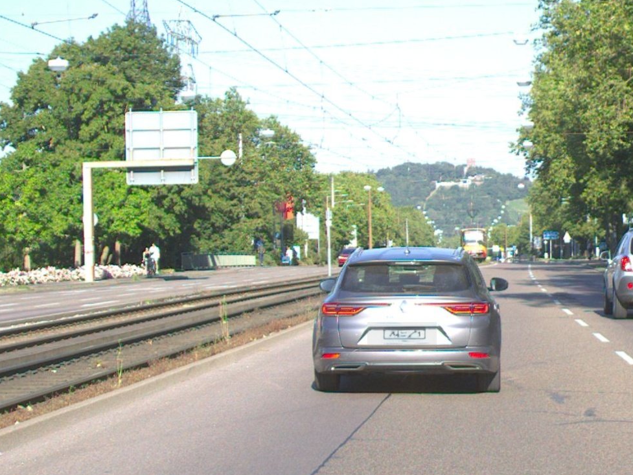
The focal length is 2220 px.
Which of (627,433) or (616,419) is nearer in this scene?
(627,433)

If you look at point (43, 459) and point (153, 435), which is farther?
point (153, 435)

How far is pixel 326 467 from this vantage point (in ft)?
49.1

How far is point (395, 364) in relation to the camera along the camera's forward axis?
20407 mm

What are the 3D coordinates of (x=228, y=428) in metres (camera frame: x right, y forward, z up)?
(-0.72, 18.08, -1.54)

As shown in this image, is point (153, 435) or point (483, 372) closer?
point (153, 435)

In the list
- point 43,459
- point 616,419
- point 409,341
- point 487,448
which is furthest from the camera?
point 409,341

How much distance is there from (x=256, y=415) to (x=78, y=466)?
474 centimetres

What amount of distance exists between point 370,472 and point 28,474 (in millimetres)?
2218

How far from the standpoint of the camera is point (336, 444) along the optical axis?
16619 millimetres

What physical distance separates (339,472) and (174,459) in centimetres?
148

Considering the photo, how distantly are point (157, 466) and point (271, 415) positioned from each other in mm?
4509

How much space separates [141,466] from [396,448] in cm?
213

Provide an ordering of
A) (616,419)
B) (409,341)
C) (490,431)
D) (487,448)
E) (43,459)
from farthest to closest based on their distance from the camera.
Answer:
(409,341) → (616,419) → (490,431) → (487,448) → (43,459)

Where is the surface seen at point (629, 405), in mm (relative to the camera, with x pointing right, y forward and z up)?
(2975, 20995, -1589)

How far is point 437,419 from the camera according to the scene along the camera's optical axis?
19.1 metres

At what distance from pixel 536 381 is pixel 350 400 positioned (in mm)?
3886

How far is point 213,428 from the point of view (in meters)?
18.1

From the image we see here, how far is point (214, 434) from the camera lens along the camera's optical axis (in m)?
17.4

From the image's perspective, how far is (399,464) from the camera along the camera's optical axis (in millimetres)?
15118

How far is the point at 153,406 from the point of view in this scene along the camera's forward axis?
20.4 meters

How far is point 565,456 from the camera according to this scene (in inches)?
624

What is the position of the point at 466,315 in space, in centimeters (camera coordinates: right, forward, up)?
(138, 2045, -72)
